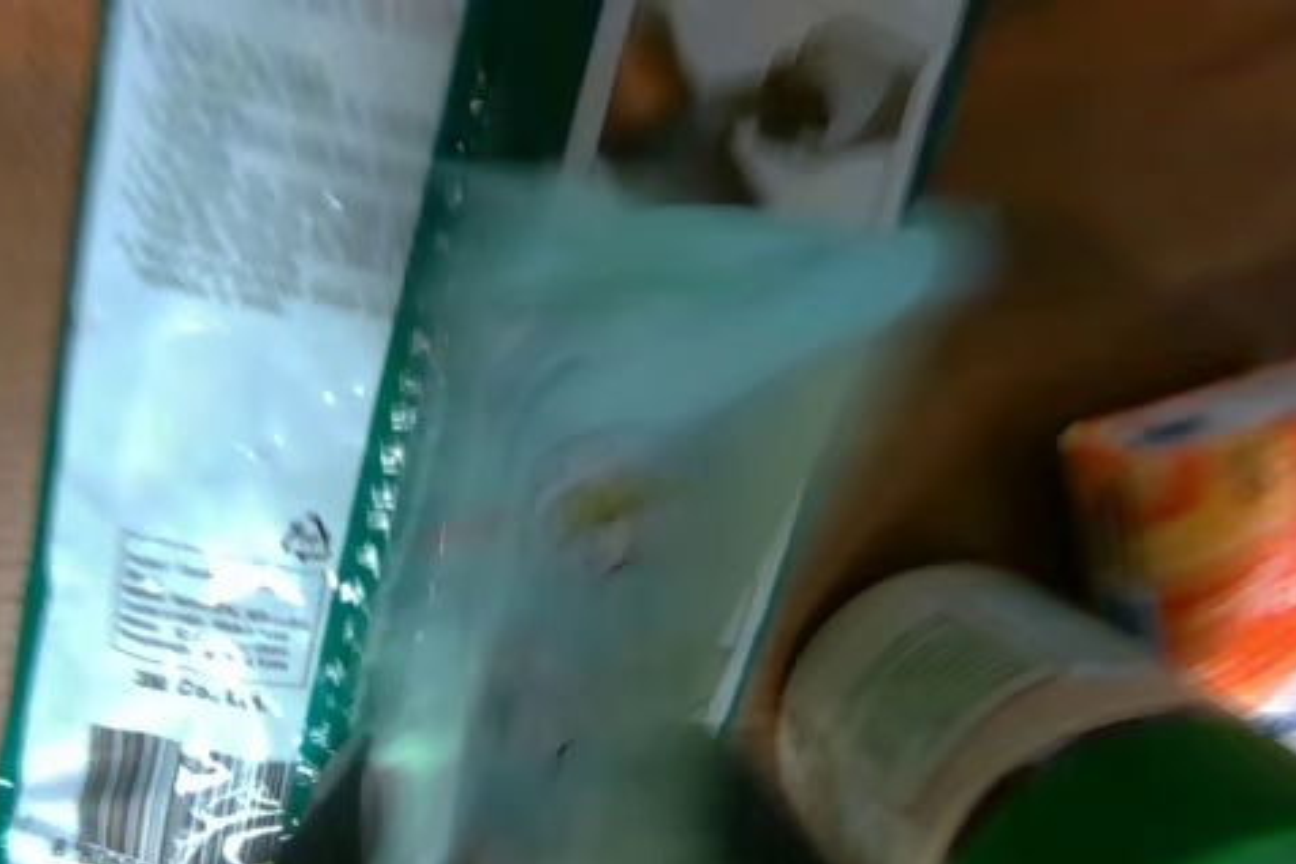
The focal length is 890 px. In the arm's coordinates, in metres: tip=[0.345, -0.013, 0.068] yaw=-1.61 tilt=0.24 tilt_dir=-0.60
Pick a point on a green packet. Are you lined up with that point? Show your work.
Green packet: at (267, 213)
Spot straight below the gripper: (488, 626)
Offset right in the picture: about -0.033 m
Offset up in the picture: about 0.066 m
Picture right, in the arm's axes = (cos(yaw), sin(yaw)) = (cos(-1.61), sin(-1.61)) = (-0.039, -0.999)
Picture up, in the arm's axes = (-sin(yaw), cos(yaw)) = (0.999, -0.039)
Move = offset right * picture right + offset up * picture up = -0.033 * (-0.039, -0.999) + 0.066 * (0.999, -0.039) = (0.067, 0.030) m
Goal = tip + move = (0.345, -0.013) + (0.067, 0.030) = (0.412, 0.017) m
Length of the move = sqrt(0.067^2 + 0.030^2) = 0.073 m
Lined up (within 0.02 m)? 0.073 >= 0.02, so no
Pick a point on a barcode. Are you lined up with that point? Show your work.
Barcode: at (183, 805)
Spot straight below the gripper: (488, 626)
Offset right in the picture: about -0.056 m
Offset up in the picture: about -0.039 m
Picture right, in the arm's axes = (cos(yaw), sin(yaw)) = (cos(-1.61), sin(-1.61)) = (-0.039, -0.999)
Picture up, in the arm's axes = (-sin(yaw), cos(yaw)) = (0.999, -0.039)
Move = offset right * picture right + offset up * picture up = -0.056 * (-0.039, -0.999) + (-0.039) * (0.999, -0.039) = (-0.037, 0.057) m
Goal = tip + move = (0.345, -0.013) + (-0.037, 0.057) = (0.308, 0.044) m
Length of the move = sqrt((-0.037)^2 + 0.057^2) = 0.068 m
Lined up (within 0.02 m)? 0.068 >= 0.02, so no
